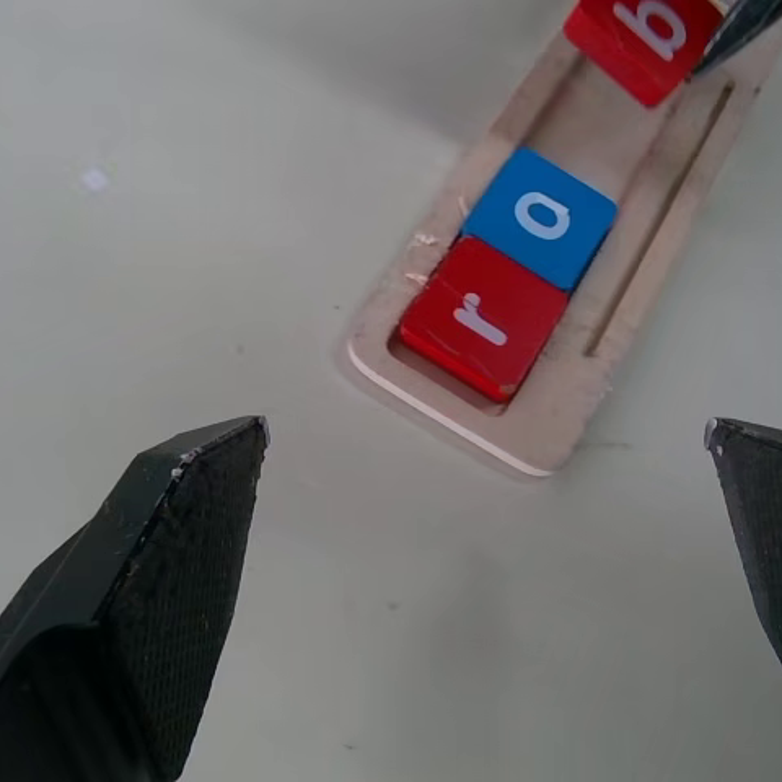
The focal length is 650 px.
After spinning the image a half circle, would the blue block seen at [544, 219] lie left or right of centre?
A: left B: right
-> A
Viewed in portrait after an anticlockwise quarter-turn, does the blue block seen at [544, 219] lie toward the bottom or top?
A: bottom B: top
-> B
